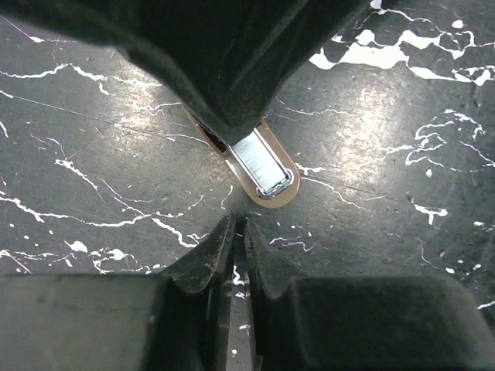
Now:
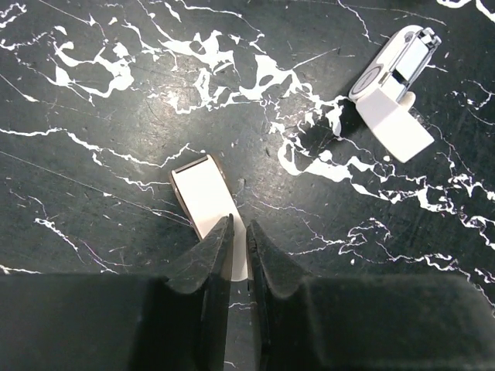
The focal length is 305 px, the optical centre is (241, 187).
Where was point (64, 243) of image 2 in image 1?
[84, 183]
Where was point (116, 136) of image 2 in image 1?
[119, 62]
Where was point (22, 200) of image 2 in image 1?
[42, 143]
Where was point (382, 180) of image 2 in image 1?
[454, 55]
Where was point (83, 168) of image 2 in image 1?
[92, 100]
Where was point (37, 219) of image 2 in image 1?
[57, 161]
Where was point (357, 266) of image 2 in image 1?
[437, 178]
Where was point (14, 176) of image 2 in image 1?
[32, 120]
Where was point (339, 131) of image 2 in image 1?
[378, 1]
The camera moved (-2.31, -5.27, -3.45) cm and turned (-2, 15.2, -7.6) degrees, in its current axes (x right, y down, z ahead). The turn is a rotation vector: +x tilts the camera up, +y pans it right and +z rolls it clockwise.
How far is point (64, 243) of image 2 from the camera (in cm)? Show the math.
Match in image 1: (84, 183)
Lens distortion: small
Corrected for the turn = (84, 183) rotated by (2, -15.2, 7.6) degrees = (-35, 139)
Shift in y = 139 - 243 = -104 px
Pixels from centre = 139 - 187 = -48 px
Depth = (focal length * move down - pixels from centre * move ahead) / shift = (305 * (-5.27) - (-48) * (-3.45)) / (-104) = (-1607.35 - 165.6) / (-104) = -1772.95 / (-104) = 17.0 cm
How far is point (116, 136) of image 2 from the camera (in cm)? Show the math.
Match in image 1: (119, 62)
Lens distortion: small
Corrected for the turn = (119, 62) rotated by (2, -15.2, 7.6) degrees = (31, 5)
Shift in y = 5 - 136 = -131 px
Pixels from centre = 5 - 187 = -182 px
Depth = (focal length * move down - pixels from centre * move ahead) / shift = (305 * (-5.27) - (-182) * (-3.45)) / (-131) = (-1607.35 - 627.9) / (-131) = -2235.25 / (-131) = 17.1 cm
